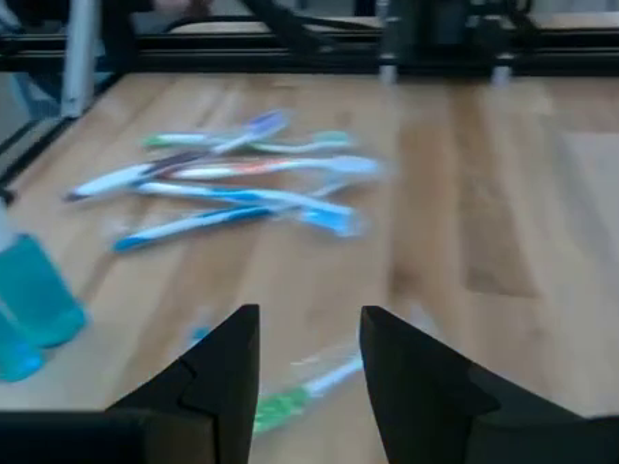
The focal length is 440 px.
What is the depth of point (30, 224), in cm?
33.7
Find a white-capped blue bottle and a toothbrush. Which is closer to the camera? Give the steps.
White-capped blue bottle: pixel (12, 264), depth: about 21.3 cm
Toothbrush: pixel (263, 127), depth: about 36.1 cm
Depths: 21.3 < 36.1
Closer: white-capped blue bottle
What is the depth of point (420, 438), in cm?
7.2
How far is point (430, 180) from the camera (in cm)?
33.0
